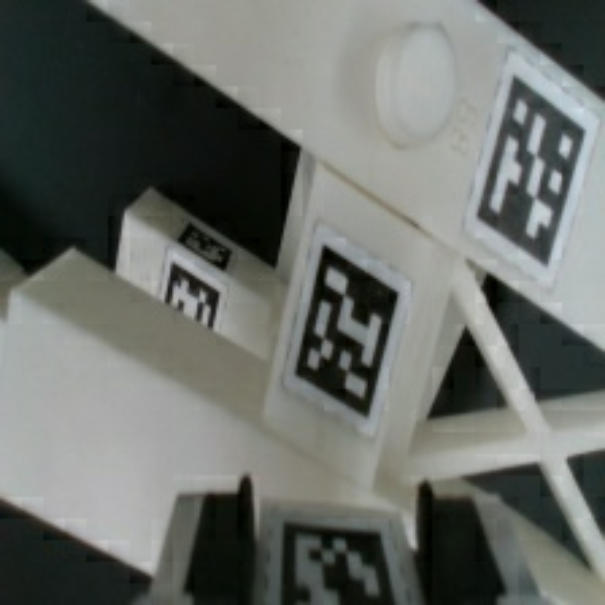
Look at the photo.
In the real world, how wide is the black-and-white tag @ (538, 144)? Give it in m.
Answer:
Approx. 0.027 meters.
